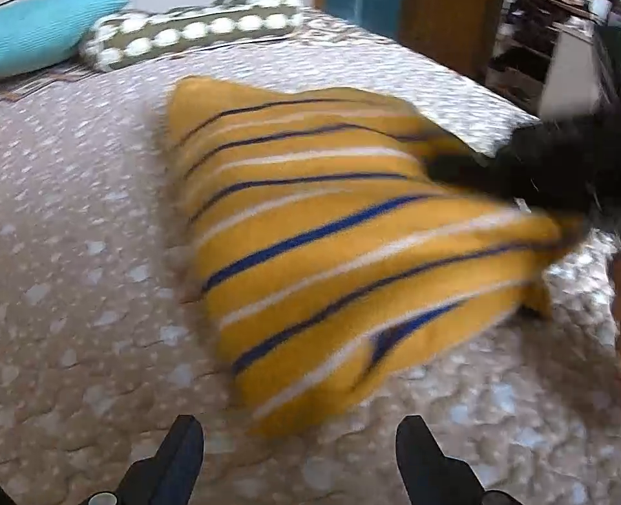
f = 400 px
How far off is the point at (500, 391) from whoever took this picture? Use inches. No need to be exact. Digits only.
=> 7
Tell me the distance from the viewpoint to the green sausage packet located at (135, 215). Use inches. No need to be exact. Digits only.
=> green sausage packet not visible
